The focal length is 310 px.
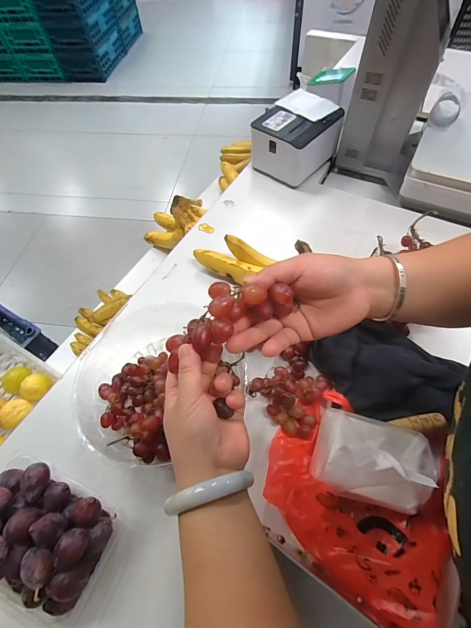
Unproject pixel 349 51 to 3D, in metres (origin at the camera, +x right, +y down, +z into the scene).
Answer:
(0.389, -0.894, 1.048)

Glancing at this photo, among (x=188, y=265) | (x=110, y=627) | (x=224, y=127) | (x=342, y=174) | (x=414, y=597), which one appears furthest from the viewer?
(x=224, y=127)

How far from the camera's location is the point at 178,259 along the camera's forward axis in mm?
634

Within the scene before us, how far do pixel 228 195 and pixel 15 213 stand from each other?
1.853m

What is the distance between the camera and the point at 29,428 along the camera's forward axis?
1.538ft

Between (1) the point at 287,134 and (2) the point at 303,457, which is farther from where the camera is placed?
(1) the point at 287,134

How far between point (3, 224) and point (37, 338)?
5.312 feet

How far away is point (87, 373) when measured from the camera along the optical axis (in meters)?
0.456

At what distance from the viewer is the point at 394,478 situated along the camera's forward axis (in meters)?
0.346

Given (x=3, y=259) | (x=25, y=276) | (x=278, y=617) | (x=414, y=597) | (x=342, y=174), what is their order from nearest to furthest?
(x=278, y=617) → (x=414, y=597) → (x=342, y=174) → (x=25, y=276) → (x=3, y=259)

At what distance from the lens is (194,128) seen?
2208 millimetres

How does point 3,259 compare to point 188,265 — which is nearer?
point 188,265

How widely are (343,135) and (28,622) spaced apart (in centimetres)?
97.0

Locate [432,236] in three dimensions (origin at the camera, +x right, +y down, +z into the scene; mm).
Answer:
(405, -160, 634)

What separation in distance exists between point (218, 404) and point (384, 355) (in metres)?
0.301

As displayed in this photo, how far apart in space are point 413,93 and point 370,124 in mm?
91

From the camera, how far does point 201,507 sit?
214 mm

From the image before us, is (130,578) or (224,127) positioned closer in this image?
(130,578)

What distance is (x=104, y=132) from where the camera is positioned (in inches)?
88.79

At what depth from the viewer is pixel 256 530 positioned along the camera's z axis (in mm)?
224

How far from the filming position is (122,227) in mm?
1850

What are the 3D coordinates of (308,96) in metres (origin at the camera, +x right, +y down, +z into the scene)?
(0.168, -0.502, 0.711)

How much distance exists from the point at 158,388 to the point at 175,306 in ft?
0.427
